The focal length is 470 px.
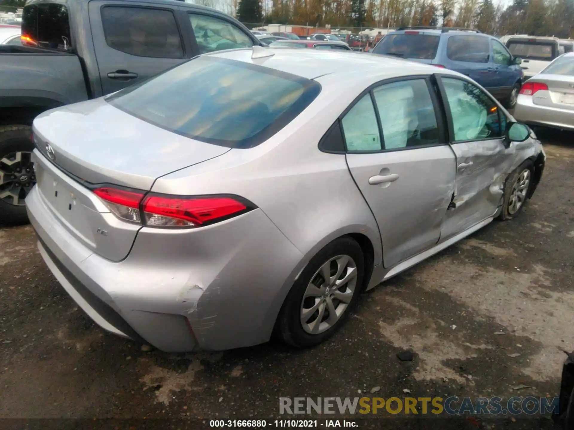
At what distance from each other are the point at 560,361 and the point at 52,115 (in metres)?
3.34

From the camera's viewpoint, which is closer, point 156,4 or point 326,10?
point 156,4

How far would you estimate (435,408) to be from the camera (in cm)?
242

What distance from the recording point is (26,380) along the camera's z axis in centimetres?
241

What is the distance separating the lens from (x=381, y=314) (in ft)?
10.3

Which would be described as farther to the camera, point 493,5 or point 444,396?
point 493,5

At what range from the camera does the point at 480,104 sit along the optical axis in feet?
12.4

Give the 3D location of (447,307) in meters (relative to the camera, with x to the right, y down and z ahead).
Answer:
(1.10, 0.64, 3.26)

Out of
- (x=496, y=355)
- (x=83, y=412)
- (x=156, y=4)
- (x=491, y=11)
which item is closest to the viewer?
(x=83, y=412)

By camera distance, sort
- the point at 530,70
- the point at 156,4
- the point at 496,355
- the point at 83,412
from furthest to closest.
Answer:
the point at 530,70 > the point at 156,4 > the point at 496,355 > the point at 83,412

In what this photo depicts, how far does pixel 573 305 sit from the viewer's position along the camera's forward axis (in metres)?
3.36

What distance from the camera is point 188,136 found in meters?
2.36

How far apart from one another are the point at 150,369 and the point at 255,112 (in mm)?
1489

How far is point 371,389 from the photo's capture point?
249cm

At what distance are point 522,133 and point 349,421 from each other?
2.86 m

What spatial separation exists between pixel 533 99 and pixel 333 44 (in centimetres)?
648

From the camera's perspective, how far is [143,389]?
7.88 feet

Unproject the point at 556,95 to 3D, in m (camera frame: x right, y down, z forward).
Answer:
(4.24, -1.89, 7.44)

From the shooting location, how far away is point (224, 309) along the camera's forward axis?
2156 mm

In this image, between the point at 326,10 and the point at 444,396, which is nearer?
the point at 444,396

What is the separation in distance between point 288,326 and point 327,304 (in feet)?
0.98

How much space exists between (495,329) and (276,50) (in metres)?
2.40

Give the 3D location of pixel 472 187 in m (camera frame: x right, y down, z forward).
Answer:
(1.44, -0.22, 3.68)
